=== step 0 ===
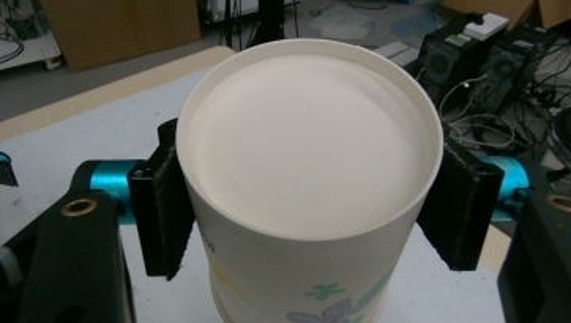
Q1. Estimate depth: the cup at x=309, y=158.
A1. 0.08 m

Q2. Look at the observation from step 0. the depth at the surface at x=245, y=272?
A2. 0.08 m

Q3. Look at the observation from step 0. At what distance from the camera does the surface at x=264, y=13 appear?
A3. 1.39 m

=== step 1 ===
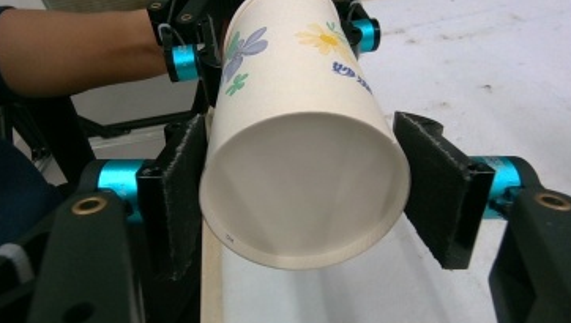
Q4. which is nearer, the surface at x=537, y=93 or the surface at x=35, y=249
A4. the surface at x=35, y=249

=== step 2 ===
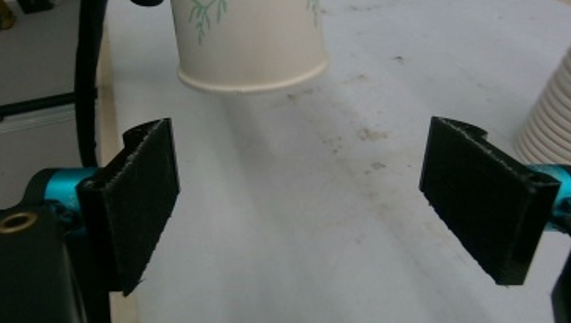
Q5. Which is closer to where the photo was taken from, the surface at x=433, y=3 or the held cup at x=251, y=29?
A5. the held cup at x=251, y=29

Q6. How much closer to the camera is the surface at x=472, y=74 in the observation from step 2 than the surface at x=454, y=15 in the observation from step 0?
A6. 2.12 m

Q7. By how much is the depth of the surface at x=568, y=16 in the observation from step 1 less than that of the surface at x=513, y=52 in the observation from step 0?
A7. 0.96 m

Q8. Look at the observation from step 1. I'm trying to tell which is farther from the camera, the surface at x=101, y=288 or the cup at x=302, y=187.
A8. the cup at x=302, y=187

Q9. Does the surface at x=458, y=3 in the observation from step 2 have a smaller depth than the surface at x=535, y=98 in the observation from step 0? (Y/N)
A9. Y

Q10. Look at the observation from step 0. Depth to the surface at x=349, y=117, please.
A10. 0.09 m

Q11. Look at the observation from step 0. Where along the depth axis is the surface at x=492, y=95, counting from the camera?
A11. 1.49 m

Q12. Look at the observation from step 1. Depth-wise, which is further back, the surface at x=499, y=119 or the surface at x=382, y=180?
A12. the surface at x=499, y=119

